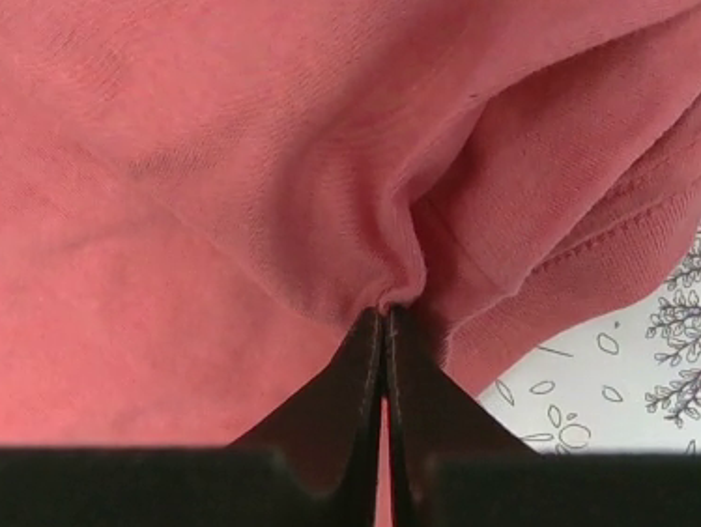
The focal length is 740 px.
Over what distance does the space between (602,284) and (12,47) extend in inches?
5.19

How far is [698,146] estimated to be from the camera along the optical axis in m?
0.144

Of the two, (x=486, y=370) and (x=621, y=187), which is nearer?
(x=621, y=187)

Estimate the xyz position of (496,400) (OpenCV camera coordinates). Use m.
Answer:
(0.039, 0.036, 0.195)

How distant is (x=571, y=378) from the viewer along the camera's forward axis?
7.46 inches

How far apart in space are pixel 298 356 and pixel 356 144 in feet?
0.233

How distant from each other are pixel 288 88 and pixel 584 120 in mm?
57

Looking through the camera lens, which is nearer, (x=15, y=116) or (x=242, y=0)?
(x=242, y=0)

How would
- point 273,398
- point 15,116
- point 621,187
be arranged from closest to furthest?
point 621,187 → point 15,116 → point 273,398

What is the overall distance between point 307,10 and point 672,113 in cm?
7.1

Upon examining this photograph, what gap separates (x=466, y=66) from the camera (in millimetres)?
133

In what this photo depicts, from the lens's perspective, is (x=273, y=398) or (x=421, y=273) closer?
(x=421, y=273)

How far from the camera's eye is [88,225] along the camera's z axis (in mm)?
186

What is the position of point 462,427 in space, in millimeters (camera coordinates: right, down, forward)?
(13, 19, 86)

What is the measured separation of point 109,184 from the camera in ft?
0.592

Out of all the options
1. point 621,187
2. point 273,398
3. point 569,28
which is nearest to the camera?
point 569,28

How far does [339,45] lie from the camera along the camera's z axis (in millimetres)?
132

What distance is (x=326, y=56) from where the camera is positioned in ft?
0.434

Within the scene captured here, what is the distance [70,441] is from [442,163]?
0.140 meters

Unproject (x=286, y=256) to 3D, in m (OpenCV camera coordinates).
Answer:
(-0.013, -0.001, 0.150)

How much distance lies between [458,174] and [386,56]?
1.17 inches

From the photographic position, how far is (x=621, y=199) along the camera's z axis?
0.485 feet

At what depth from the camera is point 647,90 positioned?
13.3 cm
